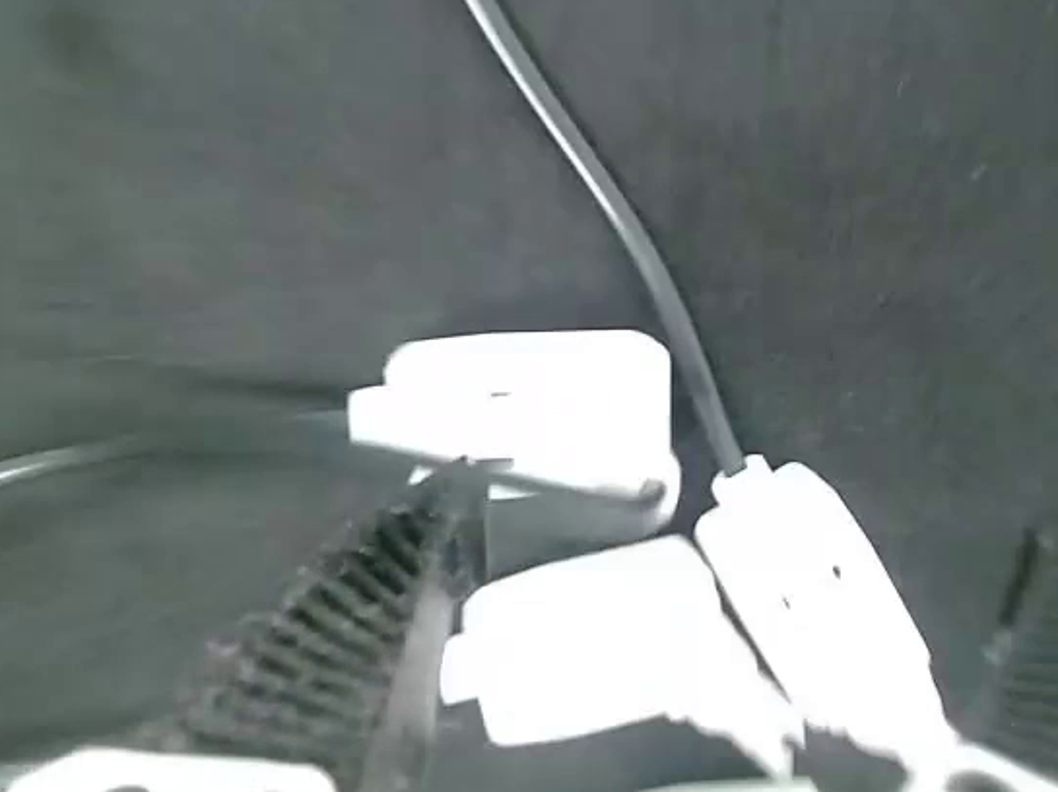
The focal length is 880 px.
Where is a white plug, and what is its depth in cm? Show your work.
Pixel: (820, 600)
Opposite edges: (764, 657), (890, 581)
Apparent size = √((890 - 764)² + (657 - 581)²) = 147 px
True size ≈ 3.2 cm
Distance from the camera = focal length · true size / apparent size = 880 · 3.2 / 147 = 19.2 cm
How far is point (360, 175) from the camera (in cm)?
15.9
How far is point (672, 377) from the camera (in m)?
0.177
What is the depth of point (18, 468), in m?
0.164
